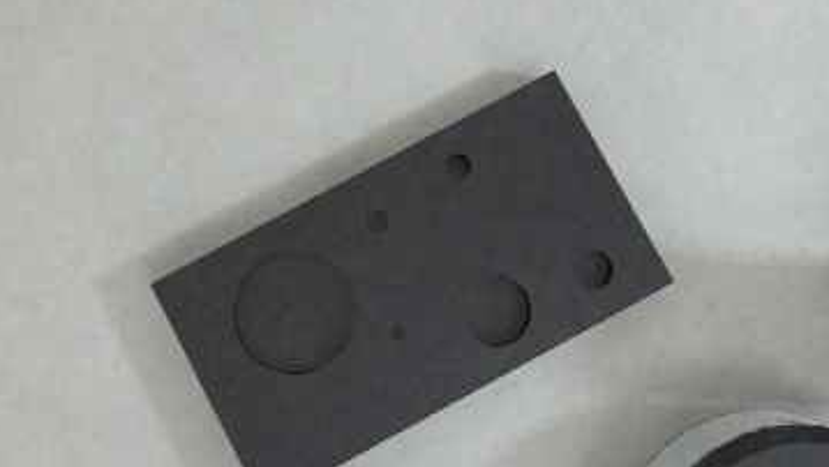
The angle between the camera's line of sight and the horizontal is 86 degrees.
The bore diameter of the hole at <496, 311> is 0.8 inches.
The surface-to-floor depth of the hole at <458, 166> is 0.3 inches.
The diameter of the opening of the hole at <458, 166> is 0.3 inches.
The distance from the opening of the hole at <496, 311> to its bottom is 0.3 inches.
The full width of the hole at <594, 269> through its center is 0.4 inches.
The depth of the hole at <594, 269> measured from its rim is 0.2 inches.
